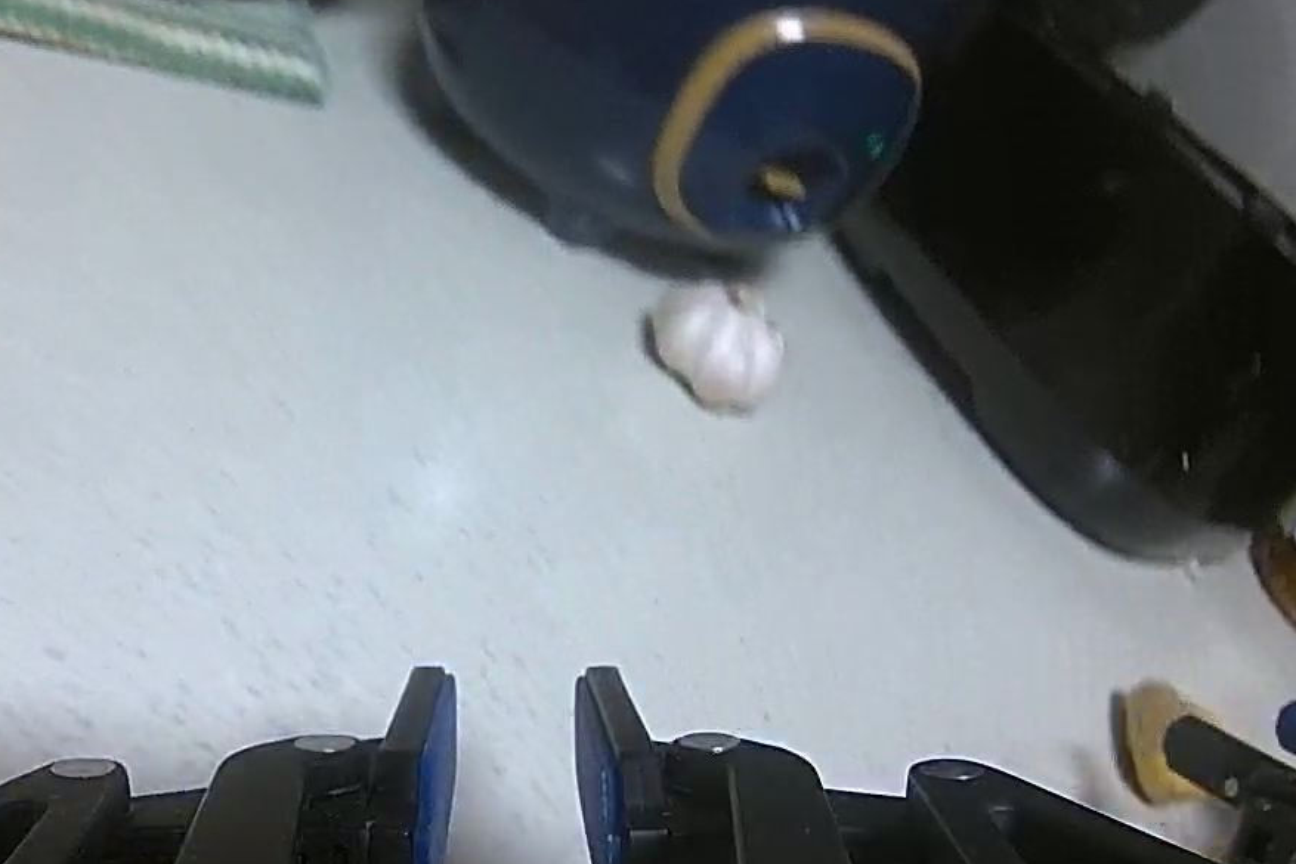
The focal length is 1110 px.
- I'm about to grab the garlic bulb seen at 713,336. How wide is it?
- 53 millimetres.
- Estimate how far from the lens the garlic bulb seen at 713,336 is.
- 395 millimetres.
- As seen in the photo, which lies farther from the camera: the striped cloth seen at 253,42 or the blue pot seen at 680,15?
- The striped cloth.
